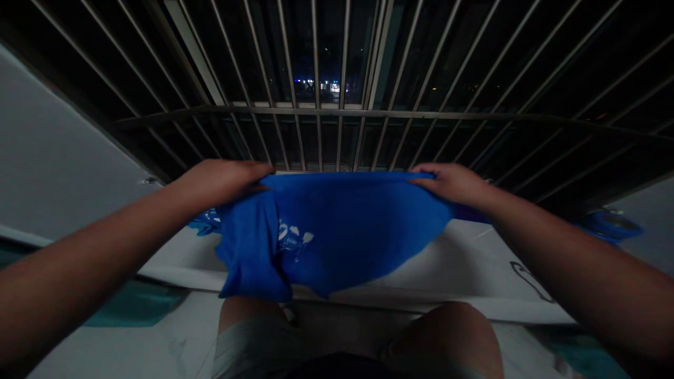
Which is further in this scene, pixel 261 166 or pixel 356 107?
pixel 356 107

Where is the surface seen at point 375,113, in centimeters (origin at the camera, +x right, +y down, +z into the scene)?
(18.3, -40.1, 69.6)

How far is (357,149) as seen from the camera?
34.05 inches

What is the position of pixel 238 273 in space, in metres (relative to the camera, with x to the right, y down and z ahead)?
(-0.205, 0.259, 0.359)

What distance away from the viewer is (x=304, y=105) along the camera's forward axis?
0.742 meters

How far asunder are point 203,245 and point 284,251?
16.31 inches

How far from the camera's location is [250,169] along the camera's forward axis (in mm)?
250

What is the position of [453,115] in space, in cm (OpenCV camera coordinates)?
(49.5, -37.3, 66.8)

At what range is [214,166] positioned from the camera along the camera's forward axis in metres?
0.233

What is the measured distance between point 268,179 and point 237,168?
6.0 cm

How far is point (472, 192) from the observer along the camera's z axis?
0.829ft

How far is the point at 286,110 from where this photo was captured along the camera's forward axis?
70.2 cm

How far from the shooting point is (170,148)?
60.0 centimetres

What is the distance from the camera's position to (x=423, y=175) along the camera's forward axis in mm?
307

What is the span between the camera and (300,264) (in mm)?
427

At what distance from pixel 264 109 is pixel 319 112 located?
246mm

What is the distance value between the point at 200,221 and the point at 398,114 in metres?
0.963

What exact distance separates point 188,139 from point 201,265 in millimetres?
717

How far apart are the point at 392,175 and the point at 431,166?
0.072 metres

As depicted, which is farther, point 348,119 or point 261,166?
point 348,119
